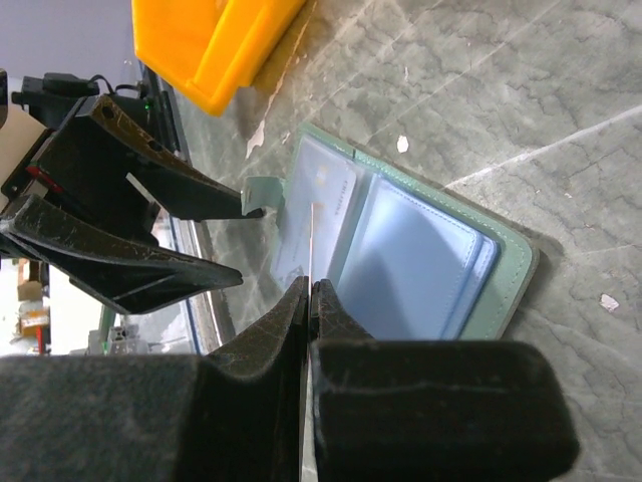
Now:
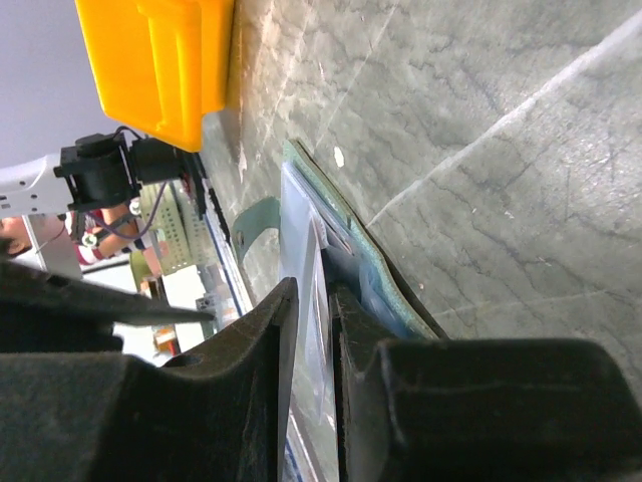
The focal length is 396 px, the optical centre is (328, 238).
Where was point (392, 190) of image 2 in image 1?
[458, 174]
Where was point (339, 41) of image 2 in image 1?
[436, 55]
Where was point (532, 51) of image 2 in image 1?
[615, 93]
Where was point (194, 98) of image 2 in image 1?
[243, 67]
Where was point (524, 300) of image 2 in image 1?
[565, 255]
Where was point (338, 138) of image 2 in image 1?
[407, 128]
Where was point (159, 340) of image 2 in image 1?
[26, 324]
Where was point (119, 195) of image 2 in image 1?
hidden
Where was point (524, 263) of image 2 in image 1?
[571, 229]
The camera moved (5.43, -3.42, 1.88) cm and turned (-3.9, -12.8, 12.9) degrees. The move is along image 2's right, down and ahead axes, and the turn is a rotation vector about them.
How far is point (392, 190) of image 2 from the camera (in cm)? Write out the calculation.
In image 1: (458, 174)
Lens distortion: small
With the camera's turn undone = (458, 174) rotated by (3.9, 12.8, -12.9) degrees = (544, 96)
Shift in x = 544 - 392 = 152 px
Pixels from centre = 544 - 328 = 216 px
Depth = (focal length * move right - pixels from centre * move ahead) / shift = (396 * 5.43 - 216 * 1.88) / 152 = (2150.28 - 406.08) / 152 = 1744.2 / 152 = 11.5 cm
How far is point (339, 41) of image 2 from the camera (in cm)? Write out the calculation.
In image 1: (436, 55)
Lens distortion: small
With the camera's turn undone = (436, 55) rotated by (3.9, 12.8, -12.9) degrees = (490, -28)
Shift in x = 490 - 339 = 151 px
Pixels from centre = 490 - 328 = 162 px
Depth = (focal length * move right - pixels from centre * move ahead) / shift = (396 * 5.43 - 162 * 1.88) / 151 = (2150.28 - 304.56) / 151 = 1845.72 / 151 = 12.2 cm
